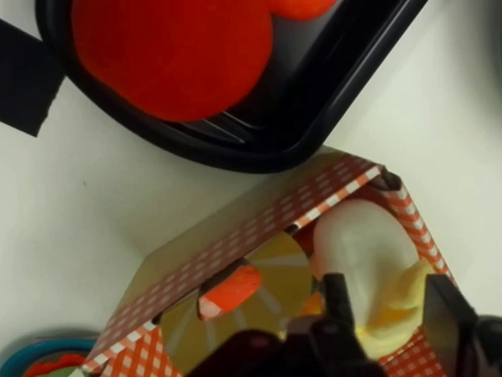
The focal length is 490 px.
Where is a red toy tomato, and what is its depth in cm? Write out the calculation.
Location: (176, 52)
Edges: (80, 60), (267, 60)
Size in pixels = 267 - 80 = 187 px
True size: about 7.5 cm
Distance = focal length * true size / size in pixels = 490 * 7.5 / 187 = 19.7 cm
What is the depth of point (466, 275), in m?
0.411
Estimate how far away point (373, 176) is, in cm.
21.6
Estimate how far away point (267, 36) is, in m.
0.207
